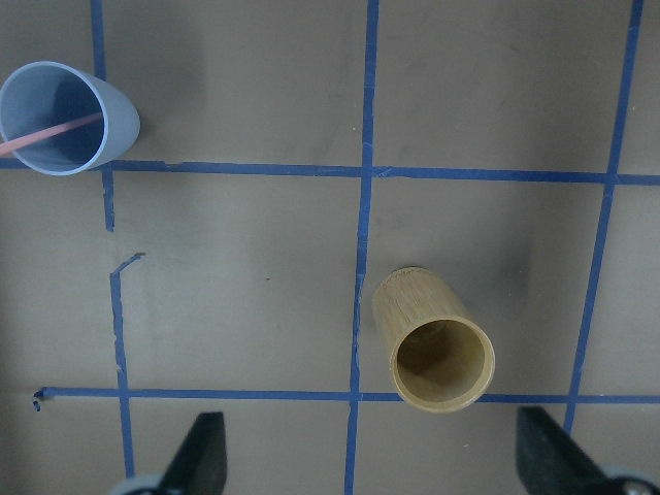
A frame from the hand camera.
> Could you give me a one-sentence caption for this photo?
A light blue cup with a pink stick in it and a tan bamboo cylinder lie on a grey surface marked with a grid of blue tape.
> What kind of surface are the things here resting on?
A grey surface with blue tape lines
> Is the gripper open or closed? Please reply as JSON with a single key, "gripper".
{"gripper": "open"}
> What's the sideways correction so the jaws line up with the tan bamboo cylinder at (x=432, y=356), in inches? A rough figure will do.
Right by 3 inches
